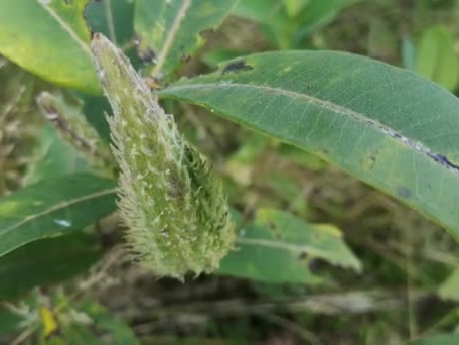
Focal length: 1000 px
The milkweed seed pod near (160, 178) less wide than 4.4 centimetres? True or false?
true
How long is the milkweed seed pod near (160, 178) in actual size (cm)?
about 9.2 centimetres
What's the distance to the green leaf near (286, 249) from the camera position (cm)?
about 49.1 centimetres
